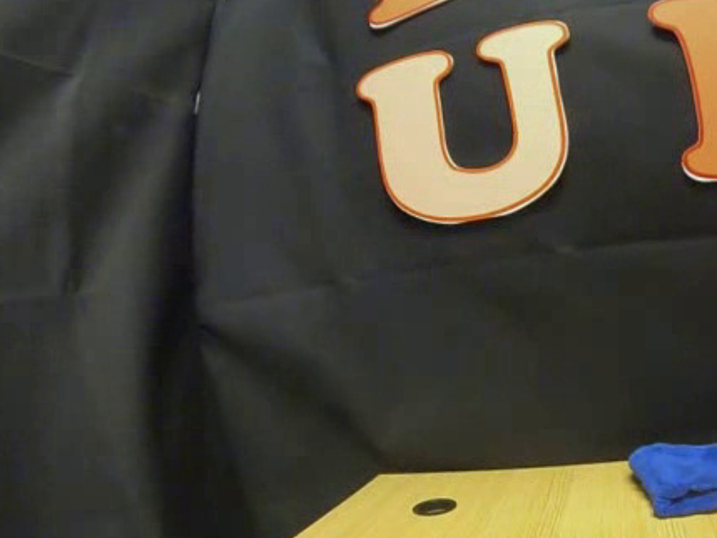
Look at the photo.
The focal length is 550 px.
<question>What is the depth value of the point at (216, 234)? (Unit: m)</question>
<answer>about 0.886 metres</answer>
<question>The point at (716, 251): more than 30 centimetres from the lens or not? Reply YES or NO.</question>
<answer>YES</answer>
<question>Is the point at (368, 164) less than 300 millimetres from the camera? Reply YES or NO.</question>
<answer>NO</answer>
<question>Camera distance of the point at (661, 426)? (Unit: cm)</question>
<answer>about 59.8 centimetres</answer>
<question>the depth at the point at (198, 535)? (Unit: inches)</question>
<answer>about 28.2 inches</answer>
